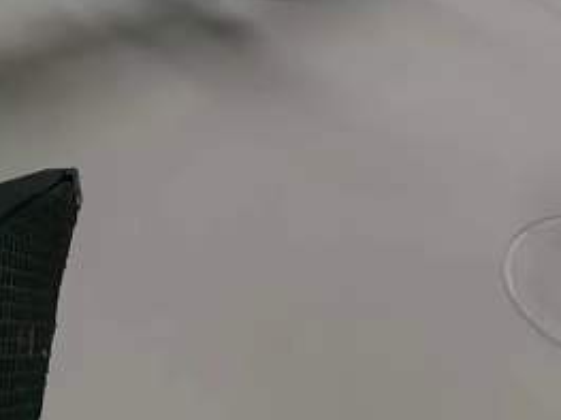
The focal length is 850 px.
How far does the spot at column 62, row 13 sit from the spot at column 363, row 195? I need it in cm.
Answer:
19.6 cm
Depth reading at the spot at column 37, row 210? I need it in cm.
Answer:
8.7 cm
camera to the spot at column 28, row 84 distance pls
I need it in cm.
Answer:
37.2 cm
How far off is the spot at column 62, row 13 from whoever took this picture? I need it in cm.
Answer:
42.3 cm
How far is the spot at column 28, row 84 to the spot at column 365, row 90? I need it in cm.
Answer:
15.2 cm
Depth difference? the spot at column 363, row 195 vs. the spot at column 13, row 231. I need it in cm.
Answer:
24.8 cm
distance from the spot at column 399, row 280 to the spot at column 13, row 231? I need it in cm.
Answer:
22.8 cm
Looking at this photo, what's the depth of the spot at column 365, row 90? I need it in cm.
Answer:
38.2 cm
